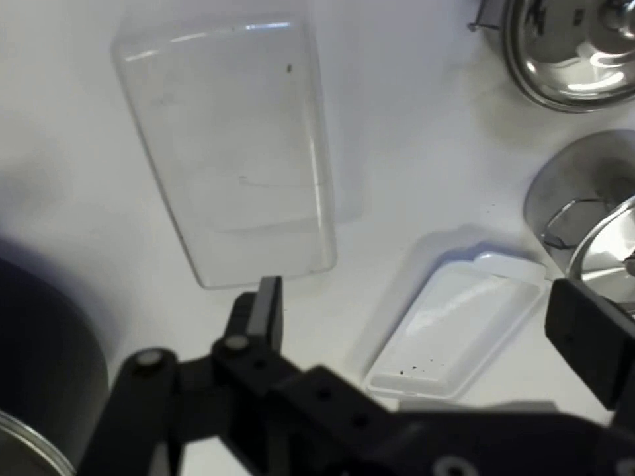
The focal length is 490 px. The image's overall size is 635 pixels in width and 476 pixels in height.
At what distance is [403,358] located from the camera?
1.345ft

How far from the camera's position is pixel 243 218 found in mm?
312

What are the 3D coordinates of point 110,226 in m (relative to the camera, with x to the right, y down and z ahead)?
(-0.130, -0.007, 0.307)

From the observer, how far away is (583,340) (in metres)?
0.140

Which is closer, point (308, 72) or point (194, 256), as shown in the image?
point (308, 72)

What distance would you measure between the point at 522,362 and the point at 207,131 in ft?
1.109

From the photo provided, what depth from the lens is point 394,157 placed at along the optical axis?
297mm

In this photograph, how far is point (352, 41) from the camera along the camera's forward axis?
0.833ft

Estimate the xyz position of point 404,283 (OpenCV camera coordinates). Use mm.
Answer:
(65, 34, 361)

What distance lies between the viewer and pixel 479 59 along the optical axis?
0.872 ft

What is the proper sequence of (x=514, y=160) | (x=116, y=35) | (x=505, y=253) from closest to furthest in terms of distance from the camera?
(x=116, y=35), (x=514, y=160), (x=505, y=253)

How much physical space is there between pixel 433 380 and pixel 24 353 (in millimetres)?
317

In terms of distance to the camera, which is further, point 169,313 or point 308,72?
point 169,313

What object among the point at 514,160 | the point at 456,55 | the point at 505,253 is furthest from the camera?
the point at 505,253

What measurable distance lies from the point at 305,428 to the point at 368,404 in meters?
0.012

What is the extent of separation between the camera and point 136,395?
3.81 inches

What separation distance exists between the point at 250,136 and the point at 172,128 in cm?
4.3

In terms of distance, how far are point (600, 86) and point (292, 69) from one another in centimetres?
15.8

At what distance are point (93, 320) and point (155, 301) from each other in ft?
0.162

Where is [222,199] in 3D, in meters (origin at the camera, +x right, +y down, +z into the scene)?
(-0.059, -0.024, 0.302)

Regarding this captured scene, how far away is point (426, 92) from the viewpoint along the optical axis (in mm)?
274

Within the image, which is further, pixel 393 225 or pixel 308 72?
pixel 393 225

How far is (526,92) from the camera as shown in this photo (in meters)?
0.245
